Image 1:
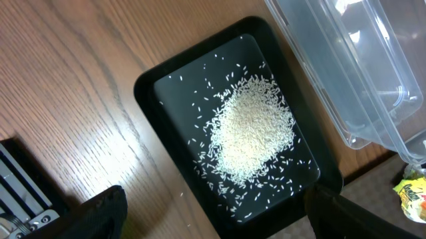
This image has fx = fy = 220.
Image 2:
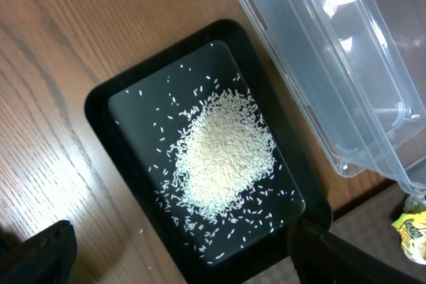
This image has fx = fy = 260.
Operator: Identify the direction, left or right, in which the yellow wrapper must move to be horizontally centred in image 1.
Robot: left
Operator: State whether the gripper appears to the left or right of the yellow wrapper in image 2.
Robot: left
